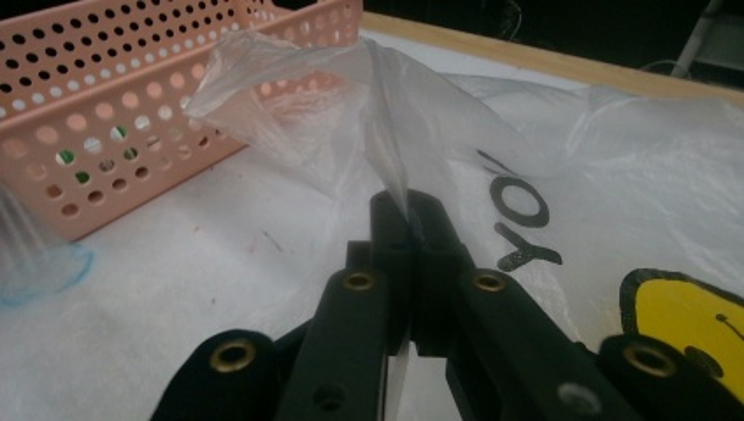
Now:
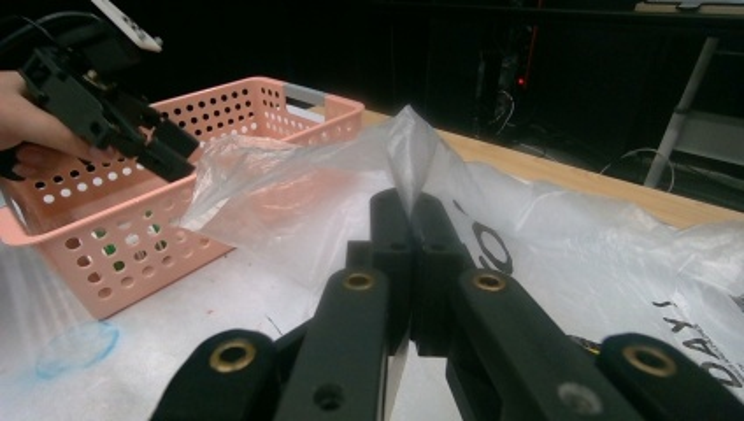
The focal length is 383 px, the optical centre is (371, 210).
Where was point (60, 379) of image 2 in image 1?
[29, 306]
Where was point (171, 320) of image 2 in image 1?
[152, 239]
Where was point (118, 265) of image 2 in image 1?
[81, 177]
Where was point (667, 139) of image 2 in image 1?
[689, 48]
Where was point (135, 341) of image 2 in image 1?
[113, 263]
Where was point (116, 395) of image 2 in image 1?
[95, 321]
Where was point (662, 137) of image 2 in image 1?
[683, 47]
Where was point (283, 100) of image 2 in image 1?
out of view
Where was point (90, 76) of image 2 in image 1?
out of view
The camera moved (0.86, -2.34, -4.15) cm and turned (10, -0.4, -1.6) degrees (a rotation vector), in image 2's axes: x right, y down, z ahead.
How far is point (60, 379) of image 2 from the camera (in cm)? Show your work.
Same point in image 1: (29, 306)
Lens distortion: small
Without the rotation = (29, 306) rotated by (-10, 0.4, 1.6) degrees = (10, 370)
Shift in x = 10 - 60 = -50 px
Pixels from centre = 10 - 371 = -361 px
Depth = (focal length * move right - pixels from centre * move ahead) / shift = (383 * 0.86 - (-361) * (-4.15)) / (-50) = (329.38 - 1498.15) / (-50) = -1168.77 / (-50) = 23.4 cm
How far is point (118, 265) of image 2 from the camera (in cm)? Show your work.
Same point in image 1: (81, 177)
Lens distortion: small
Without the rotation = (81, 177) rotated by (-10, 0.4, 1.6) degrees = (86, 236)
Shift in x = 86 - 118 = -32 px
Pixels from centre = 86 - 371 = -285 px
Depth = (focal length * move right - pixels from centre * move ahead) / shift = (383 * 0.86 - (-285) * (-4.15)) / (-32) = (329.38 - 1182.75) / (-32) = -853.37 / (-32) = 26.7 cm
